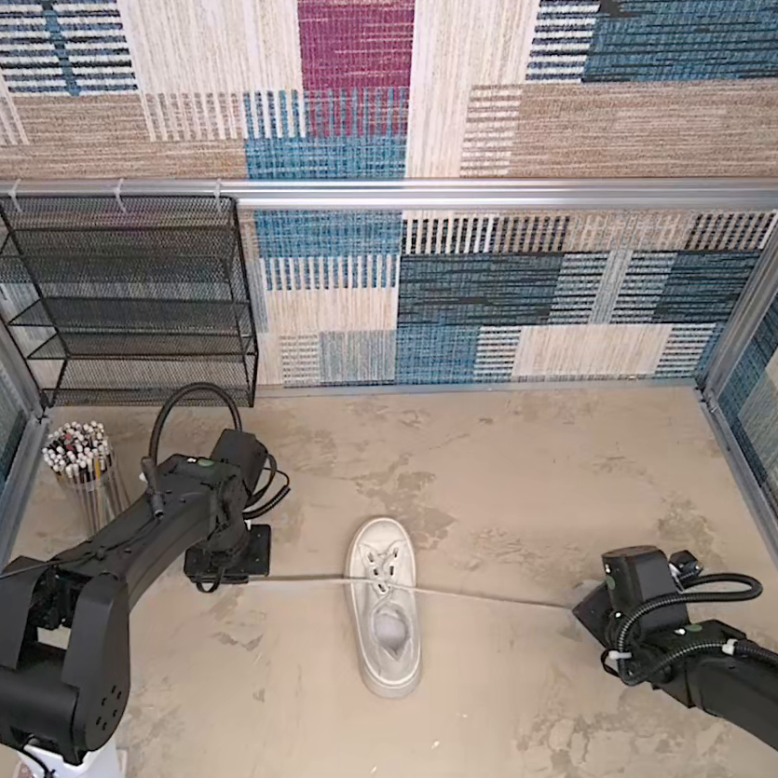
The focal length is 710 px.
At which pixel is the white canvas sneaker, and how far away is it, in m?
(384, 586), 0.910 m
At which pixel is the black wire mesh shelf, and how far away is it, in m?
(120, 296), 1.114 m
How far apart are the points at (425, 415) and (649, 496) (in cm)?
37.4
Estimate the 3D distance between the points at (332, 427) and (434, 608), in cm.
37.2
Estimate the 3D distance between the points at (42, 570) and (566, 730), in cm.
65.3
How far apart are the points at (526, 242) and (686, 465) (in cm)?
43.5
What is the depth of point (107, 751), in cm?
58.1
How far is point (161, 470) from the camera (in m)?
0.684
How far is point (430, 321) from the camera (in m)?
1.171
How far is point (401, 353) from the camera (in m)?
1.213
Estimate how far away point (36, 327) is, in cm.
114.9
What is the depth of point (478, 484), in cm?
111.9
